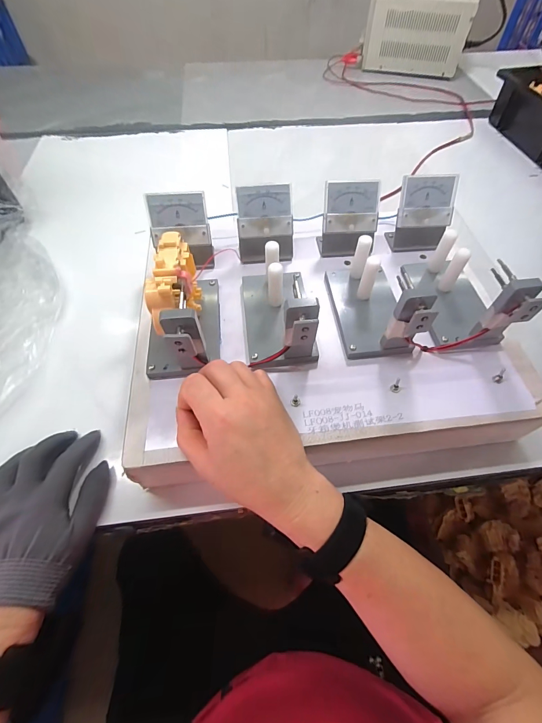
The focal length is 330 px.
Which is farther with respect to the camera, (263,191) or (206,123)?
(206,123)

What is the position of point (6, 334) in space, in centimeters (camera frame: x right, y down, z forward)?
(-31.1, -3.2, 39.7)

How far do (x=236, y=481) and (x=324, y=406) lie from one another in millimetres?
109

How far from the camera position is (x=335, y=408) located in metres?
0.302

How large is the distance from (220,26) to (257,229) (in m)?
2.056

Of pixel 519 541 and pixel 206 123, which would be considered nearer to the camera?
pixel 206 123

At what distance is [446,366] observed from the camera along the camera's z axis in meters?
0.325

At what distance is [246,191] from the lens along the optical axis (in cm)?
36.5

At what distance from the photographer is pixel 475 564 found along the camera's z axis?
823 mm

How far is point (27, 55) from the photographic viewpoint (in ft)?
5.585

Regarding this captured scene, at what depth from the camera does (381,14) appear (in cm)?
81.5

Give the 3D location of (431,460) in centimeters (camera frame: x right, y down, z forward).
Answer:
(17.0, 10.5, 34.2)

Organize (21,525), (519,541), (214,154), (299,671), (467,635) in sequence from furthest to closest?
(519,541) → (214,154) → (299,671) → (21,525) → (467,635)

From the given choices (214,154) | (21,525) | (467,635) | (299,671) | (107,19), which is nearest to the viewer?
(467,635)

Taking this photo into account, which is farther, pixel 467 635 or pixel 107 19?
pixel 107 19

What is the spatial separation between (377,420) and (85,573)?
0.962m

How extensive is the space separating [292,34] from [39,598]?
2.602 meters

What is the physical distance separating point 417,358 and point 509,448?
14.9 centimetres

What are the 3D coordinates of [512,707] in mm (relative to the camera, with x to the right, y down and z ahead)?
(159, 228, 211)

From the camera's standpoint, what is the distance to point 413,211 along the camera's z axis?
15.19 inches

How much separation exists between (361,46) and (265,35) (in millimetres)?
1325

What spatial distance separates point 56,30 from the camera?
1.512 m

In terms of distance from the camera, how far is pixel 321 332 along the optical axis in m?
0.348
